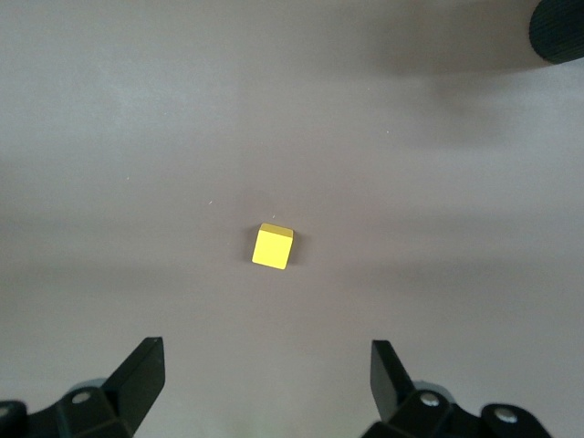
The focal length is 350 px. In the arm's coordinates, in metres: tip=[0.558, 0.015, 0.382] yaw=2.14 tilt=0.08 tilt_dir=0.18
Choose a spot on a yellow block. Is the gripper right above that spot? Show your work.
Yellow block: at (275, 239)
Where the gripper would land: (292, 211)
Offset right in the image ≈ -0.024 m
Offset up in the image ≈ -0.031 m
Image right, in the arm's axes = (cos(yaw), sin(yaw)) = (cos(2.14), sin(2.14)) = (-0.539, 0.842)
Image up, in the arm's axes = (-sin(yaw), cos(yaw)) = (-0.842, -0.539)
Move = offset right × image right + offset up × image up = -0.024 × (-0.539, 0.842) + (-0.031) × (-0.842, -0.539) = (0.039, -0.003) m
New position = tip + move = (0.558, 0.015) + (0.039, -0.003) = (0.597, 0.012) m
Length of the move = √(0.039² + (-0.003)²) = 0.039 m
Lined up (within 0.02 m)? 0.039 ≥ 0.02, so no
